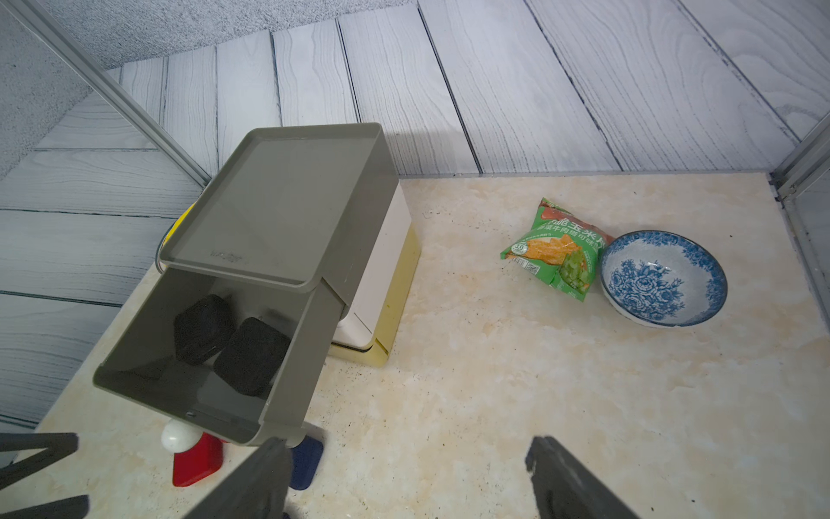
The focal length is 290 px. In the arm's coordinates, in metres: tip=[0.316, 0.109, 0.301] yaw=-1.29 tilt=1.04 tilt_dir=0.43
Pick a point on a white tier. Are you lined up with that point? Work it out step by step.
White tier: pixel (382, 269)
Where the gripper would land, going straight down: (472, 462)
Error right in the image ≈ -0.083 m
Error up in the image ≈ 0.188 m
Image right, in the arm's axes = (cos(yaw), sin(yaw)) = (cos(-1.29), sin(-1.29)) = (0.277, -0.961)
Image up, in the arm's axes = (-sin(yaw), cos(yaw)) = (0.961, 0.277)
Move = error right * image right + error up * image up = -0.083 * (0.277, -0.961) + 0.188 * (0.961, 0.277) = (0.158, 0.132) m
Target = tip + move = (0.316, 0.109) + (0.158, 0.132) = (0.474, 0.241) m
Length of the move = sqrt(0.158^2 + 0.132^2) = 0.206 m
Lined up (within 0.02 m)? 0.206 >= 0.02, so no
